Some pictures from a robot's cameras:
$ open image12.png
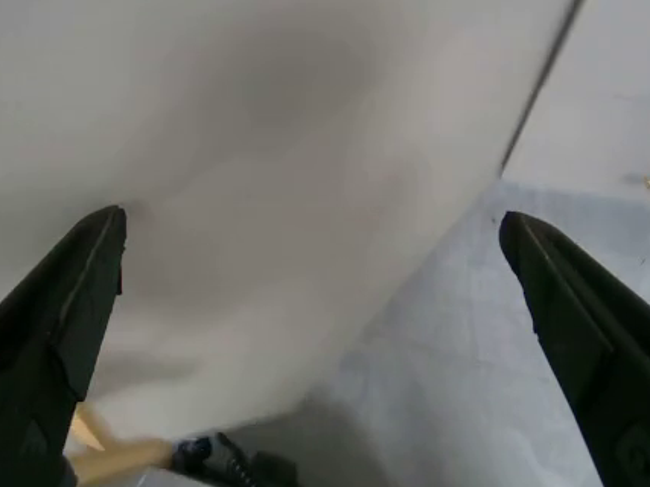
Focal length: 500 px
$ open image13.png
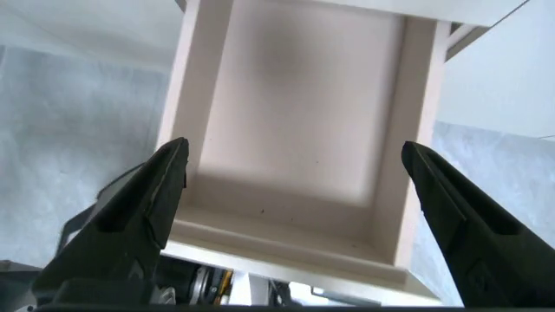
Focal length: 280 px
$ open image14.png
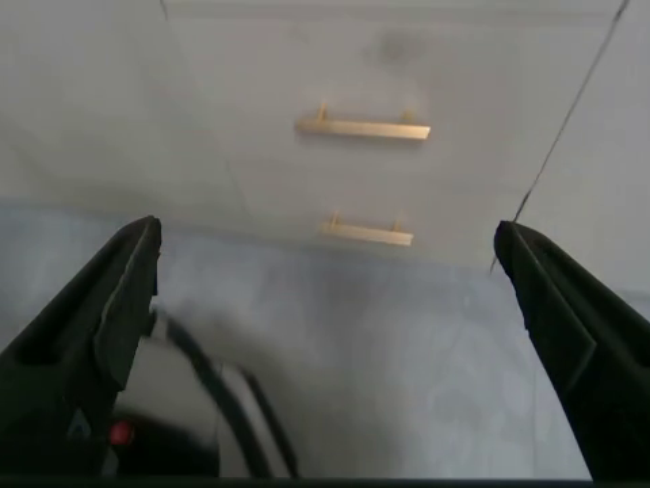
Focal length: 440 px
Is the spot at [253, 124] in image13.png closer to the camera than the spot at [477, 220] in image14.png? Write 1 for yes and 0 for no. 1
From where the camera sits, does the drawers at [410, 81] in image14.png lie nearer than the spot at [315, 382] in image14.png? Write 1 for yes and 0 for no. 1
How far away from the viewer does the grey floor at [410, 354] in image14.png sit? ~77.3 cm
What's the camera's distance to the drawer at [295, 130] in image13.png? ~47.7 cm
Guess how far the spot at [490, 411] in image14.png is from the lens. ~72.2 cm
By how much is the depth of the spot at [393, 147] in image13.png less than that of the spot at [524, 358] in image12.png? 29.0 cm
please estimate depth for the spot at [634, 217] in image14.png ~54.2 cm
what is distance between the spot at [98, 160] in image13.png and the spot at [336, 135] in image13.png ~81.5 cm
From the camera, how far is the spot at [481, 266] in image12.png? ~74.0 cm
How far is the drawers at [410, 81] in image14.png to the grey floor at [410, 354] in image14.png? ~49.2 cm
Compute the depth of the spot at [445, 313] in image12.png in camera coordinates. ~73.3 cm
